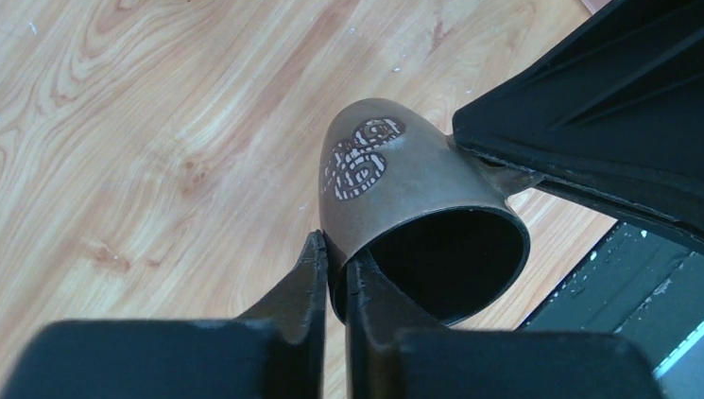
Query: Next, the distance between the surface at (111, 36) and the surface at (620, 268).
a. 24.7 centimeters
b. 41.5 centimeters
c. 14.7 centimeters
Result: b
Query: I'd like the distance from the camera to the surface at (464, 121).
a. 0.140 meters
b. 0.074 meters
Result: a
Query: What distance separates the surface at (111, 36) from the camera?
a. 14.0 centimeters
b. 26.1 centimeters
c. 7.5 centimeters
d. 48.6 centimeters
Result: b
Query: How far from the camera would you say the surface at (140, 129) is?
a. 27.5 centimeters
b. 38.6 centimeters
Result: a
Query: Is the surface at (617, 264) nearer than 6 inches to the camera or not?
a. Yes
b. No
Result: b
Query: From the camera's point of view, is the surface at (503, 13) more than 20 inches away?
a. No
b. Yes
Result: a
